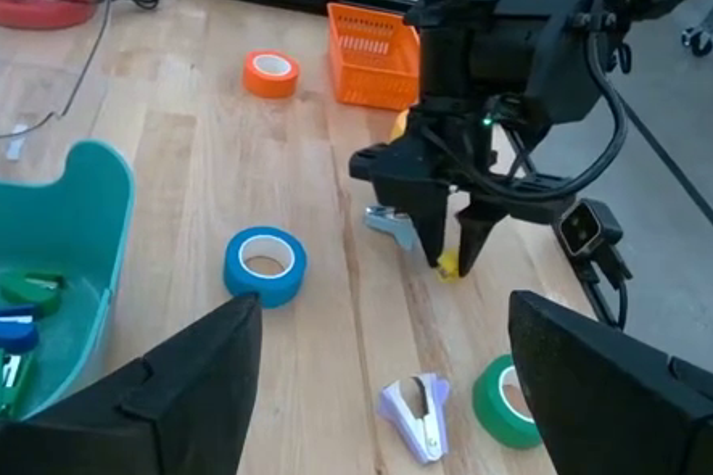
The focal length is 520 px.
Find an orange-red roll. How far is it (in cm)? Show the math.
Location: (271, 68)
Opposite edges: (243, 74), (298, 74)
Span in pixels = 298 - 243 = 55 px
Actual span ≈ 6.0 cm
Distance = focal length · actual span / span in pixels = 520 · 6.0 / 55 = 56.7 cm
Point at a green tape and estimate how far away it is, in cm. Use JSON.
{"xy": [507, 424], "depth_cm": 34.5}
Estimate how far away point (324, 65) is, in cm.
65.4
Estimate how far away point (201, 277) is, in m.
0.394
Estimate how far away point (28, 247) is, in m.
0.346
